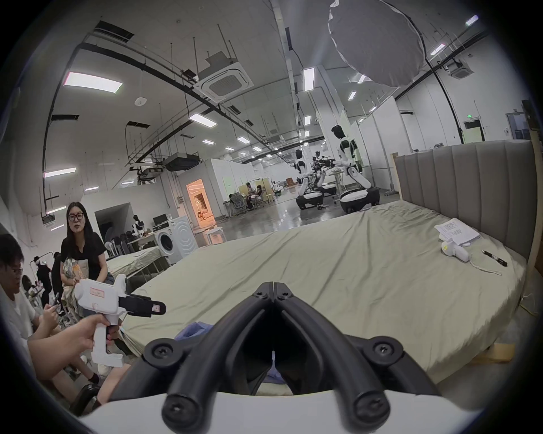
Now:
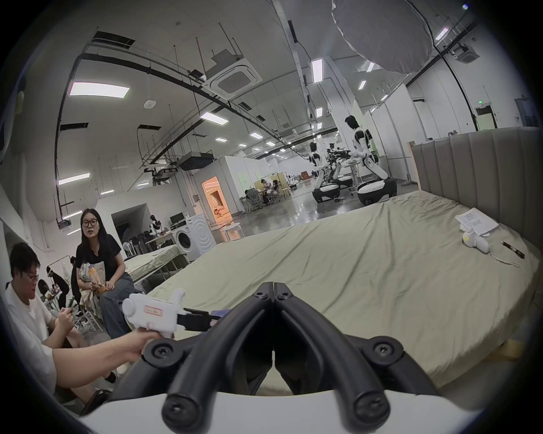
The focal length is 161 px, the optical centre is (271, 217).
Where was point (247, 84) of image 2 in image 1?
[238, 88]
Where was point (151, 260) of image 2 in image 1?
[133, 261]
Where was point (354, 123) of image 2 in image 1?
[340, 132]
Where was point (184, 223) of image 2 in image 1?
[167, 225]
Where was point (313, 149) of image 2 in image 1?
[299, 156]
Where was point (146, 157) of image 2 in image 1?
[132, 155]
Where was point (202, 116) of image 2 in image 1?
[191, 117]
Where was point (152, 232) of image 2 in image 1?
[134, 233]
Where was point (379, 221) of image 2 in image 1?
[358, 229]
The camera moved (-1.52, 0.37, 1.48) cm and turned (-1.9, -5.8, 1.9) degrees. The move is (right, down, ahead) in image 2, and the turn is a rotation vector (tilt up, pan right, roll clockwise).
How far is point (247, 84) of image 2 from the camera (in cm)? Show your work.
In image 1: (238, 88)
Lens distortion: too large to triangulate
Depth ≈ 283.1 cm
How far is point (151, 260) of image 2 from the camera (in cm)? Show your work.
In image 1: (133, 261)
Lens distortion: too large to triangulate
Depth ≈ 156.4 cm
